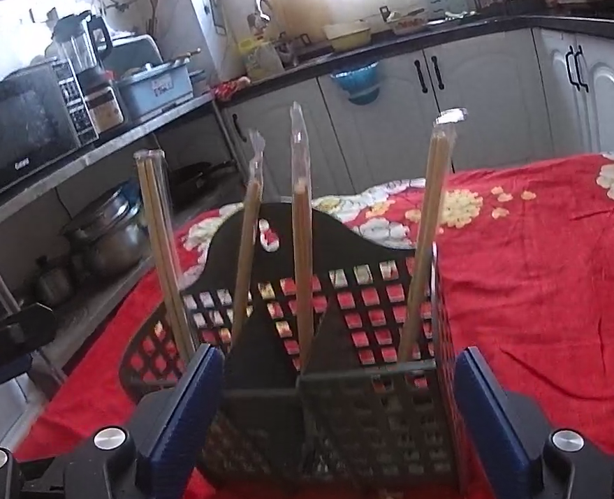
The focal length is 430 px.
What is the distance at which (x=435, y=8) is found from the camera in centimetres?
167.7

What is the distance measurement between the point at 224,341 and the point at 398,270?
5.12 inches

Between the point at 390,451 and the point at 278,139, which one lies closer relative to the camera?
the point at 390,451

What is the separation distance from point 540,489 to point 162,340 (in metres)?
0.24

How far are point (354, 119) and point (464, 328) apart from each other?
4.511ft

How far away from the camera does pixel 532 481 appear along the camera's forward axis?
64 millimetres

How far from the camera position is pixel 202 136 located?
175.0cm

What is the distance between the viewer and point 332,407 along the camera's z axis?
186 mm

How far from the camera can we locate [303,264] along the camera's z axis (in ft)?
0.57

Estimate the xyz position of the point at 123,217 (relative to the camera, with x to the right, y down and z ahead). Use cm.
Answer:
(-52.5, -9.1, 114.3)

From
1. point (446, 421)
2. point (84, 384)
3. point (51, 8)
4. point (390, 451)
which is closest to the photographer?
point (446, 421)

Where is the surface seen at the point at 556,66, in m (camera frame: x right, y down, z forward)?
(0.773, -0.578, 1.093)

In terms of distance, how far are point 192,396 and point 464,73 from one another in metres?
1.54

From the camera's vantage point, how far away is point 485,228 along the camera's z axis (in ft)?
1.33

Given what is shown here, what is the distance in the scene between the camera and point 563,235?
1.154ft

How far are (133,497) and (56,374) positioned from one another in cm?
98.2

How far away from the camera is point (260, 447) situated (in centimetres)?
22.2

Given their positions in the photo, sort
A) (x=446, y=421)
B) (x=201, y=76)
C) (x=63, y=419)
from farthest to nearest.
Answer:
(x=201, y=76) > (x=63, y=419) > (x=446, y=421)

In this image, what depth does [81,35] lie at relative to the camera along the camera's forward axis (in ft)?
3.54

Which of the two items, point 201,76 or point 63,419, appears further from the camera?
point 201,76

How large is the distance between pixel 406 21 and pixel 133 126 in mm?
1184

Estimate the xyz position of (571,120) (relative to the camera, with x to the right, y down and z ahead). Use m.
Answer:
(0.805, -0.399, 1.092)
